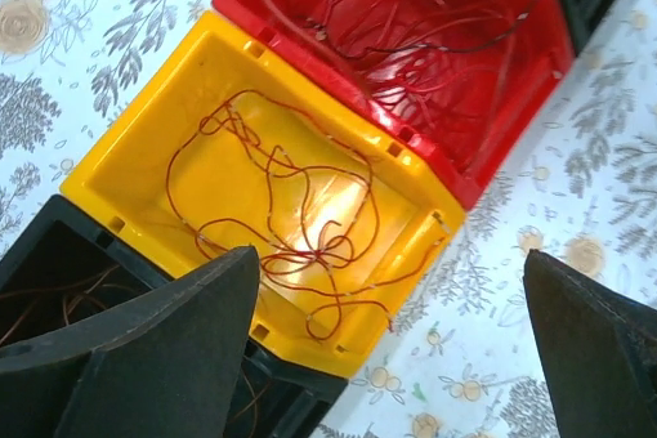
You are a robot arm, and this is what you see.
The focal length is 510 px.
Camera view: the yellow plastic bin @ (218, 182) left or right of the gripper? Reply in plain English. That's left.
Camera view: the black tray @ (63, 247) left or right of the gripper? Reply in plain English. That's left.
Camera view: the flowered table cloth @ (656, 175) left or right of the gripper? Reply in plain English. That's right.
what is distance of the flowered table cloth to the camera
(Unit: centimeters) Reply in plain English. Close to 35.0 cm.
